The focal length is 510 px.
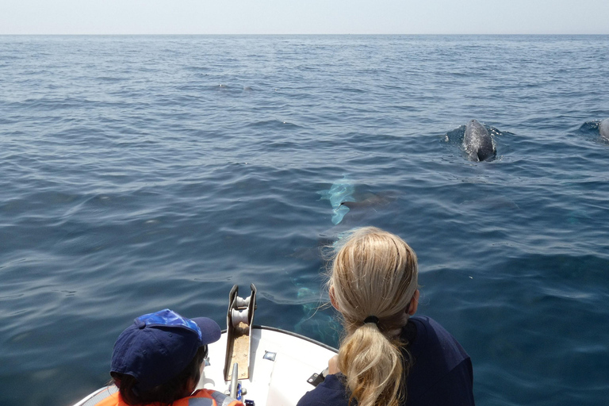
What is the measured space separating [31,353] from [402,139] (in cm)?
1148

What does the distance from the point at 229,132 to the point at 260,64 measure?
2444 cm

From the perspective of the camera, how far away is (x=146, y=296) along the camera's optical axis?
267 inches

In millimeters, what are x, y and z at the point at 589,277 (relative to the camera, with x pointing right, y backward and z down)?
(3894, -6984, 1024)

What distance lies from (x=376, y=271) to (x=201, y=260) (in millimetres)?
5678

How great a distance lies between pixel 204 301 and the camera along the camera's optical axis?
6664mm

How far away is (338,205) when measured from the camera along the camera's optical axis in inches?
386

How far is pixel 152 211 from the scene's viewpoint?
372 inches

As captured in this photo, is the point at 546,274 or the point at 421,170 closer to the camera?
the point at 546,274

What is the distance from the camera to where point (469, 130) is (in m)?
14.4

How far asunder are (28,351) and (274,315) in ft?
9.24

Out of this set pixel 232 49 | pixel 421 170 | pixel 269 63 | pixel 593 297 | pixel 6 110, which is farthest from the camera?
pixel 232 49

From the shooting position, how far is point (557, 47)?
60.9 metres

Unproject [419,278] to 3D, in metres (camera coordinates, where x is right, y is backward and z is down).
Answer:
(1.60, -7.09, 1.05)

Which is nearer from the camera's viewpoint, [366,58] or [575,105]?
[575,105]

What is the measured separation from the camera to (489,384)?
5105 mm

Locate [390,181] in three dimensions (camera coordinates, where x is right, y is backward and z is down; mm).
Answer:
(1901, -11297, -482)

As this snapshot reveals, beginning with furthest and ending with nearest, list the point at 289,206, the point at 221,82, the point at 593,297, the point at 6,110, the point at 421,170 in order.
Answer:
the point at 221,82 → the point at 6,110 → the point at 421,170 → the point at 289,206 → the point at 593,297

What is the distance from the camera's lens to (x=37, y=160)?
42.6ft

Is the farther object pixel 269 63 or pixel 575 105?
pixel 269 63

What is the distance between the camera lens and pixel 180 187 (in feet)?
35.7

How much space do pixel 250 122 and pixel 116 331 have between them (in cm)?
1273

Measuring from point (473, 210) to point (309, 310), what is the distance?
14.8 ft
